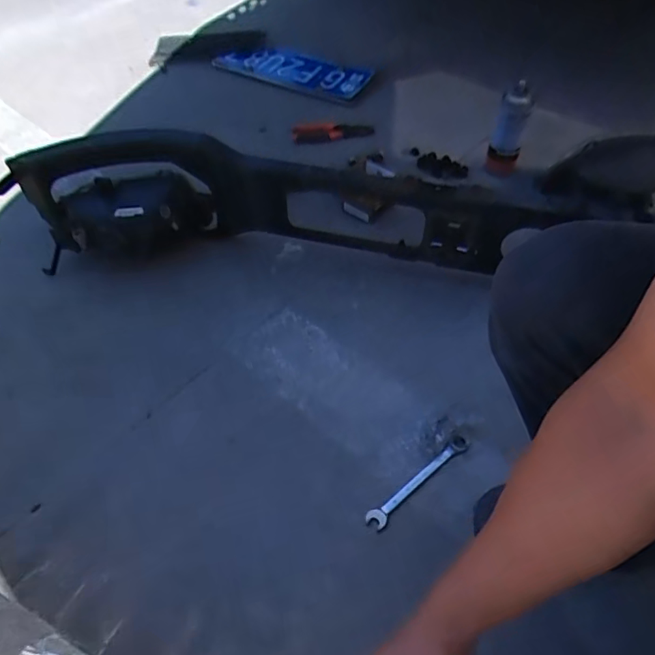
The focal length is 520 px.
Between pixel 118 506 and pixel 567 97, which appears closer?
pixel 118 506

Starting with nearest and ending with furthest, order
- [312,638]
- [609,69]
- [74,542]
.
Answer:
[312,638], [74,542], [609,69]

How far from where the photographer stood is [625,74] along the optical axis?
1.221 meters

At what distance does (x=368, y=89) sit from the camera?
1276 millimetres

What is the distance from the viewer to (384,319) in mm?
883

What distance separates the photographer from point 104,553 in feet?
2.192

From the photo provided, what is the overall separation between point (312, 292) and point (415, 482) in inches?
14.94

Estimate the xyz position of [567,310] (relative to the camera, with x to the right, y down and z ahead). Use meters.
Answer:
(0.169, -0.012, 0.367)

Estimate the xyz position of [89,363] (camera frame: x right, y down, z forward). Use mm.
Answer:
(-388, 58, 848)

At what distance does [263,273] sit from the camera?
981 millimetres

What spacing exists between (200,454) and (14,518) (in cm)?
25.2

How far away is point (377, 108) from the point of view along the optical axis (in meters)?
1.235

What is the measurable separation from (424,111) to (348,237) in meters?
0.639

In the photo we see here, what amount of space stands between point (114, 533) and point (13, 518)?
0.143 metres

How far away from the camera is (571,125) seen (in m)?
1.244

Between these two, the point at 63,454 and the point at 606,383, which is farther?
the point at 63,454

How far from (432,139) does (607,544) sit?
133.8 centimetres

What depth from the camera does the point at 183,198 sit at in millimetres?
942

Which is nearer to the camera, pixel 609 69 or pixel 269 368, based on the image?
pixel 269 368

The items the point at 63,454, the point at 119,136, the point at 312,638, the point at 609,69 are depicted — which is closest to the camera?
the point at 312,638

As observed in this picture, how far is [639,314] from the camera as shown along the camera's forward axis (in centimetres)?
31.4

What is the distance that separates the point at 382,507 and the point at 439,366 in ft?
0.799

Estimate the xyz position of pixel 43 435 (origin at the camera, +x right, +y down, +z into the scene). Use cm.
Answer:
(-41.7, 15.9, 76.6)
